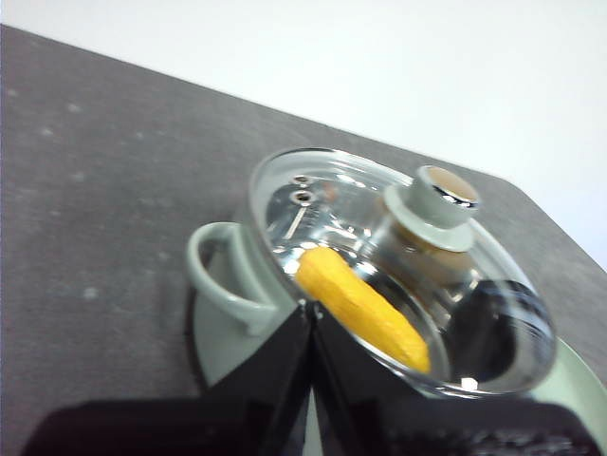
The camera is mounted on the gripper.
(1) Looking at this photo, what's the depth of point (415, 197) in mm?
Solution: 278
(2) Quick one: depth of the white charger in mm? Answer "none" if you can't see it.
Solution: none
(3) I want to know how far point (36, 263) is from point (360, 246). I need it in mm.
Solution: 269
(4) Find the yellow corn and give the pixel. Answer "none" if you can't see it.
Solution: (360, 306)
(5) Are the camera and the lid @ (408, 275) less than 220 mm apart? True or false? Answer "none" if you can't see it.
Solution: False.
